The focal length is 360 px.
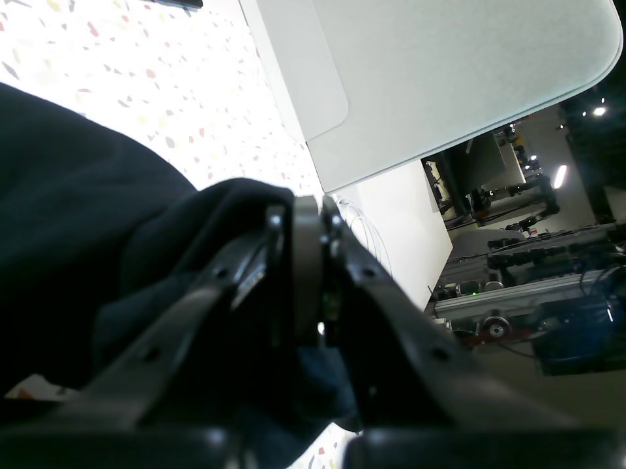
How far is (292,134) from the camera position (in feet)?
2.117

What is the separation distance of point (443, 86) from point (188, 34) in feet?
1.233

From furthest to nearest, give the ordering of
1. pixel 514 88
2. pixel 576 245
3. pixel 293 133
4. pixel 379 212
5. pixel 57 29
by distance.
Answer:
pixel 576 245 → pixel 379 212 → pixel 293 133 → pixel 514 88 → pixel 57 29

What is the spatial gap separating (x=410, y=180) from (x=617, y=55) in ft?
2.769

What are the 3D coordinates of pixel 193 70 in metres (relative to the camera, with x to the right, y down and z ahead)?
(-0.160, -0.221, 0.472)

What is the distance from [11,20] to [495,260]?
1.615 metres

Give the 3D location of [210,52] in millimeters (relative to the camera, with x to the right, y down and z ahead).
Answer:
(-149, -266, 514)

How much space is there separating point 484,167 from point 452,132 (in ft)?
3.831

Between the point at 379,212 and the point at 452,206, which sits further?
the point at 452,206

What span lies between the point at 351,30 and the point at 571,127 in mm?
4437

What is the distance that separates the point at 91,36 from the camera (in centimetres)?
35.5

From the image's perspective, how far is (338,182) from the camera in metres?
0.676

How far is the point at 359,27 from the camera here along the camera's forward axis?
22.48 inches

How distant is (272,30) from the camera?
0.639 metres

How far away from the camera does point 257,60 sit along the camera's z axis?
61.7cm

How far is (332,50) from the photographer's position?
1.975 ft

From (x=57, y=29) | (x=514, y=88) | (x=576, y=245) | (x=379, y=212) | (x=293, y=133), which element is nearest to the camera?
(x=57, y=29)

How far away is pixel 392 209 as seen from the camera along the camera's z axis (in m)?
1.025

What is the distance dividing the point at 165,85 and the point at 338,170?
0.339 metres

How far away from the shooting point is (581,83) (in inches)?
18.40

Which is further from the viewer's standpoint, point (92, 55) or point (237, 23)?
point (237, 23)

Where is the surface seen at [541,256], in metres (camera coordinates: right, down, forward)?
(0.903, 0.087, 1.430)
